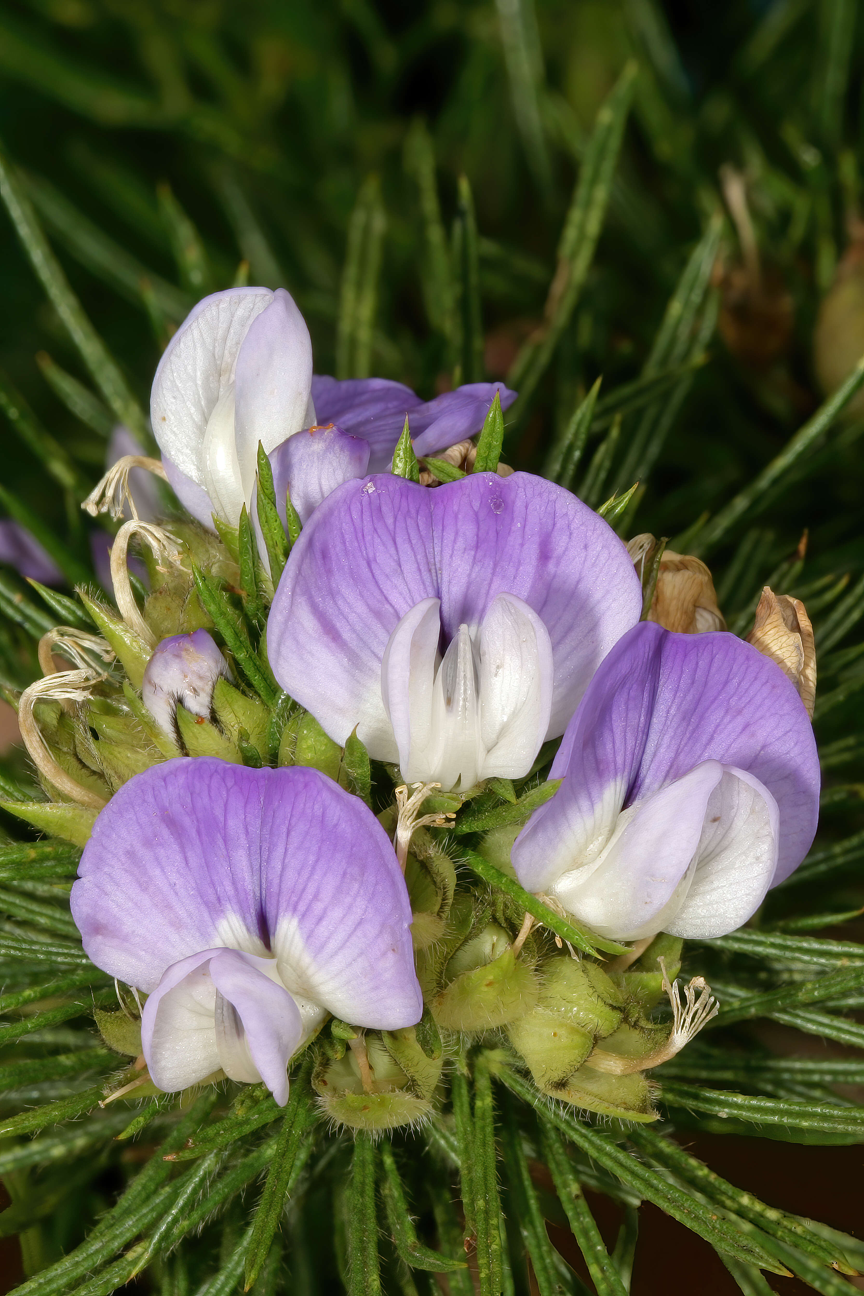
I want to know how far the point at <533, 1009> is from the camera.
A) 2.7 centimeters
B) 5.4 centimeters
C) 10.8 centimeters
B)
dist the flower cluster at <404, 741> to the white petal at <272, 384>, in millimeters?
14 millimeters
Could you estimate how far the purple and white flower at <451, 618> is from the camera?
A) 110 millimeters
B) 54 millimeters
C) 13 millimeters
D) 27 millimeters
B)
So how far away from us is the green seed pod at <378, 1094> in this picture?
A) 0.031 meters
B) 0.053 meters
B)
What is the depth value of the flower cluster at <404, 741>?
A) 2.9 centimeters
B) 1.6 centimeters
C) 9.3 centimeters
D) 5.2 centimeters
D)
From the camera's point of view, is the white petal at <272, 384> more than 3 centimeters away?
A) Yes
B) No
A)
